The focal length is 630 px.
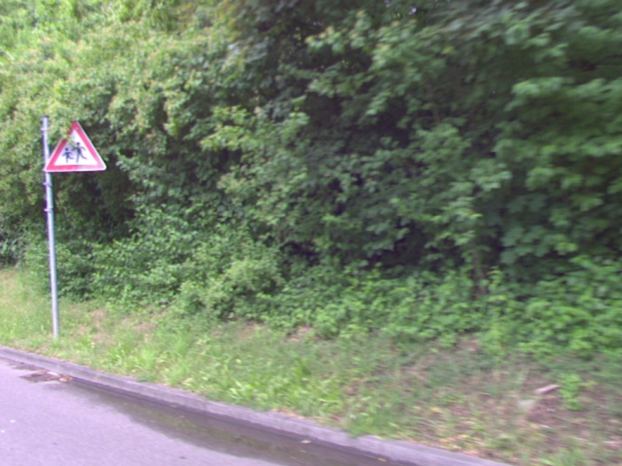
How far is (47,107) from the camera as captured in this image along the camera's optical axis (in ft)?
31.1

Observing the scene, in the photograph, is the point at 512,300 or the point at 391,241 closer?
the point at 512,300

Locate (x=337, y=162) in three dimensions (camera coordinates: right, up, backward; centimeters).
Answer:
(28, 72, -666)

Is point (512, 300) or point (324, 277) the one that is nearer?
point (512, 300)

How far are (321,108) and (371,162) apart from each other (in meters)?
1.39

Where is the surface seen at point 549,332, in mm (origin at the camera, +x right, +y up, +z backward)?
(2037, -829, -5319)

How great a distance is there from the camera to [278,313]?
7313 mm

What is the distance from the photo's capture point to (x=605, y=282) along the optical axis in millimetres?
5181

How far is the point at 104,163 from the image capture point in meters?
9.17

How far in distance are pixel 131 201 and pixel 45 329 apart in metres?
2.70

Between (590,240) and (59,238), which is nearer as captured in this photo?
(590,240)

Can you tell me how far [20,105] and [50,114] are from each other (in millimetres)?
1460

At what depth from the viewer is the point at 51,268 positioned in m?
11.2

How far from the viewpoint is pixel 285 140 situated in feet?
22.1

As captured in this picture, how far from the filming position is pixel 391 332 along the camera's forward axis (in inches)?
241

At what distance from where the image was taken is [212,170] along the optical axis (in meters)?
8.32

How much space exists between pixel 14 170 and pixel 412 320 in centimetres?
853

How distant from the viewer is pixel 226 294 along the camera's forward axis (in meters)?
7.72

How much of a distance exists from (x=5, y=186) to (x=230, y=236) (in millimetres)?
7521

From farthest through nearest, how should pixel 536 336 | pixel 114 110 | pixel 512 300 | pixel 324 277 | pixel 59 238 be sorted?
1. pixel 59 238
2. pixel 114 110
3. pixel 324 277
4. pixel 512 300
5. pixel 536 336

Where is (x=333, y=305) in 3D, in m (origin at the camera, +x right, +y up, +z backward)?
(0.26, -0.80, -7.14)

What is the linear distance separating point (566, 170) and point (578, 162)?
0.23 metres

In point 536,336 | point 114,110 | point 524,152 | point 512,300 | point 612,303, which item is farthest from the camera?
point 114,110
